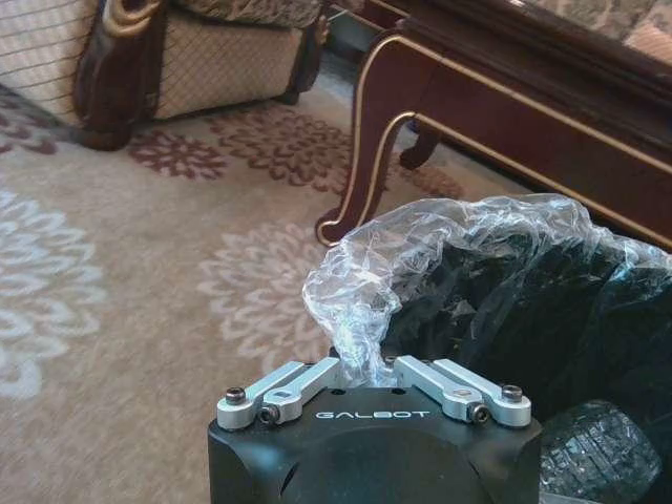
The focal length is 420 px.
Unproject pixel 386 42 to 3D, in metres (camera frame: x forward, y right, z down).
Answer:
(0.662, 0.080, -0.347)

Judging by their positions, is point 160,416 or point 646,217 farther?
point 646,217

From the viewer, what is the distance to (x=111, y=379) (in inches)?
18.76

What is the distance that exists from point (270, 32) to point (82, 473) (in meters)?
1.123

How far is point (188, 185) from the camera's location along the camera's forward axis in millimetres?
858

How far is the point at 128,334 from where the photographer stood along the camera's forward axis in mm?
532

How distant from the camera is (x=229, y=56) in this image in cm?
104.1

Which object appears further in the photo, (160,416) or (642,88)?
(642,88)

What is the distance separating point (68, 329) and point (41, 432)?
13.4 cm

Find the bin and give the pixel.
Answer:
(524, 303)

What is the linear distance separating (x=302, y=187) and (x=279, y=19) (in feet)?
1.458

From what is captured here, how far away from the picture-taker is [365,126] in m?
0.735

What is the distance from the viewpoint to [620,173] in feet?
2.024

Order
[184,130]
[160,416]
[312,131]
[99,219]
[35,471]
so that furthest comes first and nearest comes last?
1. [312,131]
2. [184,130]
3. [99,219]
4. [160,416]
5. [35,471]

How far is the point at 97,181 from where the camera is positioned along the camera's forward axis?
756 mm

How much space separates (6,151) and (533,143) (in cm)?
89.9

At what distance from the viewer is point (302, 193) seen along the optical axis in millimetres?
1015

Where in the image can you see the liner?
(362, 315)

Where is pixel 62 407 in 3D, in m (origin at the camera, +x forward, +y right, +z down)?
(0.434, -0.291, 0.159)
